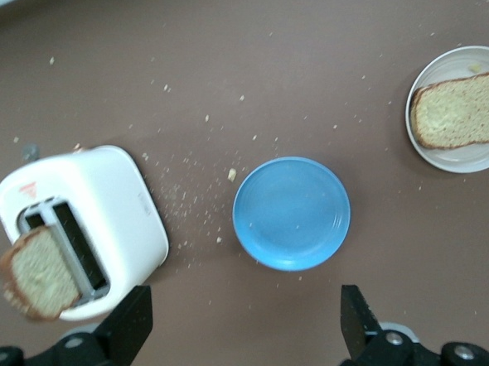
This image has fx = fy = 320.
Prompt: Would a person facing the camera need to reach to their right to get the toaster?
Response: Yes

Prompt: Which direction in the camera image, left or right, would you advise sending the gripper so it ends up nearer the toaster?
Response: Left

